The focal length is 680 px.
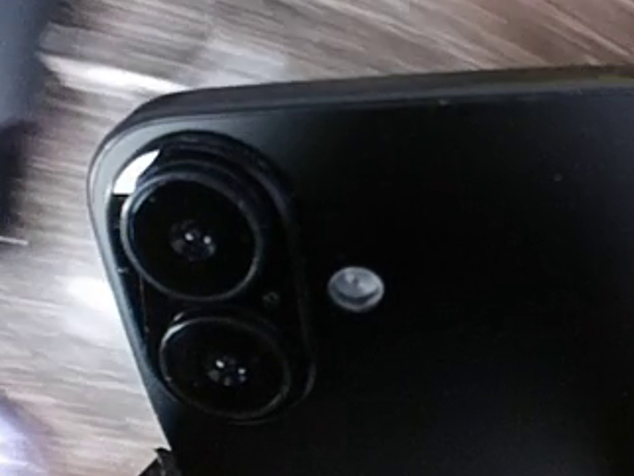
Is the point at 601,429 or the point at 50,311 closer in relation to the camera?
the point at 601,429

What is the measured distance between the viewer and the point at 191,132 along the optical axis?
0.233 ft

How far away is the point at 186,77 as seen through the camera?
7.84 inches

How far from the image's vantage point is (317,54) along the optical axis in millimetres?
182

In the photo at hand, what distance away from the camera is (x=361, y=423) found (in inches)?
3.38

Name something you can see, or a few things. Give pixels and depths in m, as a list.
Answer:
- black phone (420, 347): 0.080 m

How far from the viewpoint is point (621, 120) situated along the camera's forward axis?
65 mm

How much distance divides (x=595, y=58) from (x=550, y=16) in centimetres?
1.6

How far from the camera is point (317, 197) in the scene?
0.072 m

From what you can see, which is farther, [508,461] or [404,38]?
[404,38]

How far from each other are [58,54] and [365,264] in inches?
7.13

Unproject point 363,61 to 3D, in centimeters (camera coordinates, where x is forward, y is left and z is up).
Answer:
(17.8, -1.2, 4.7)

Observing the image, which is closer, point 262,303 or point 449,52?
point 262,303

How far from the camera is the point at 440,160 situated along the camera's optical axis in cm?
7.0

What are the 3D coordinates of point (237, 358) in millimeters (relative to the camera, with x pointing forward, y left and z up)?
(80, 10, -14)

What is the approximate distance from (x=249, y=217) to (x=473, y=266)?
2.5 centimetres

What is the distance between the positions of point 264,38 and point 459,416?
13.5 cm

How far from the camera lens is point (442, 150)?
0.069m
